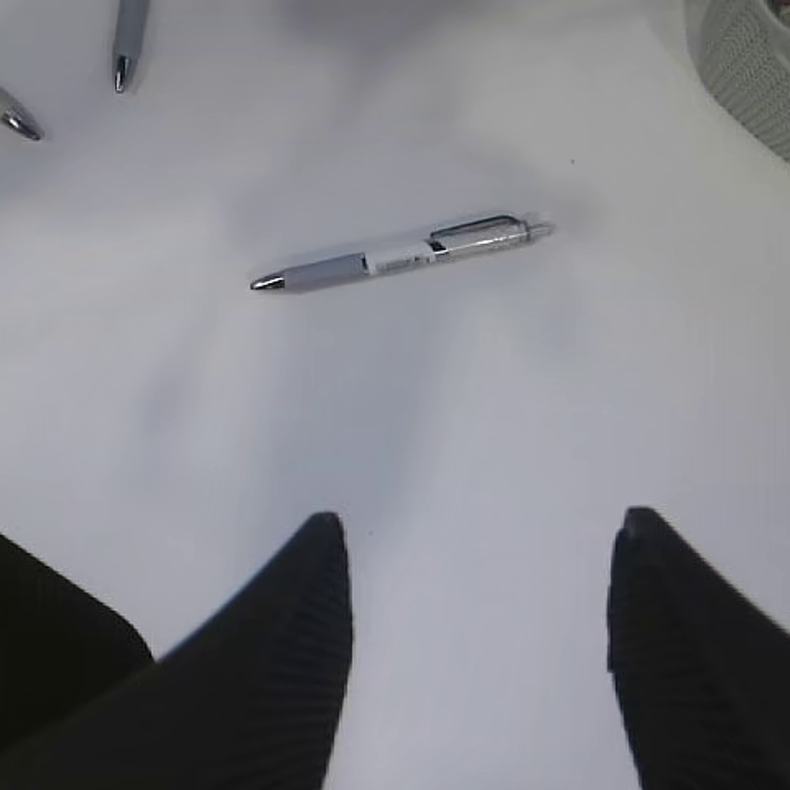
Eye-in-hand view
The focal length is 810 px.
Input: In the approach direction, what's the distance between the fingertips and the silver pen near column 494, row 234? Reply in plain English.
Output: 290 mm or so.
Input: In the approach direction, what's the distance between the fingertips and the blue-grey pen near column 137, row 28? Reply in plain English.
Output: 325 mm or so.
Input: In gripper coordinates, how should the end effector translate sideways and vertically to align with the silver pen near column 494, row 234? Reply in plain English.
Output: It's 14 mm right and 34 mm down in the gripper's frame.
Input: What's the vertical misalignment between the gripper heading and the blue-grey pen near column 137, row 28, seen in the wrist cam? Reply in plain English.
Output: Target offset 58 mm up.
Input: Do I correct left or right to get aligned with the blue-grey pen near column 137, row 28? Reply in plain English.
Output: Going by the photo, left.
